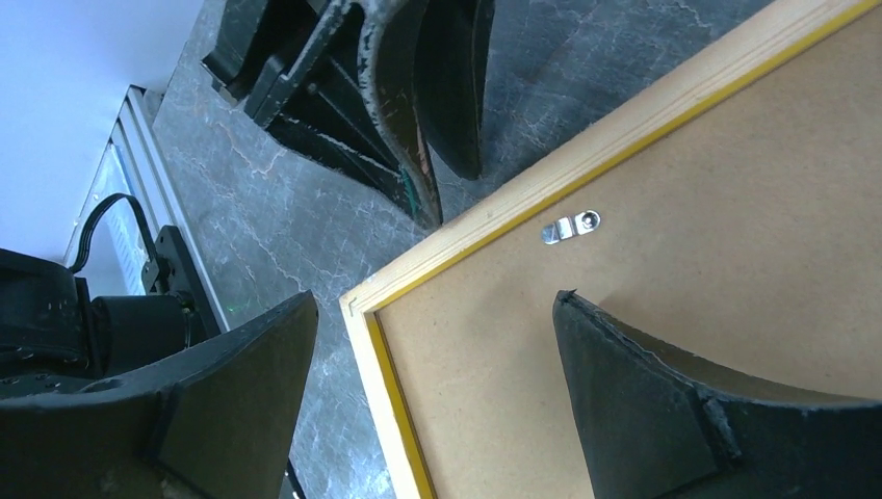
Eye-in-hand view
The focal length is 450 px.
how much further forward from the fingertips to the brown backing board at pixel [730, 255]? around 0.007 meters
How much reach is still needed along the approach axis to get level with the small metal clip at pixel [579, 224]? around 0.035 meters
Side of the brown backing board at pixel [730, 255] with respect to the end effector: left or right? right
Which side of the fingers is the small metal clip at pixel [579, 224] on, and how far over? 0.055 meters right
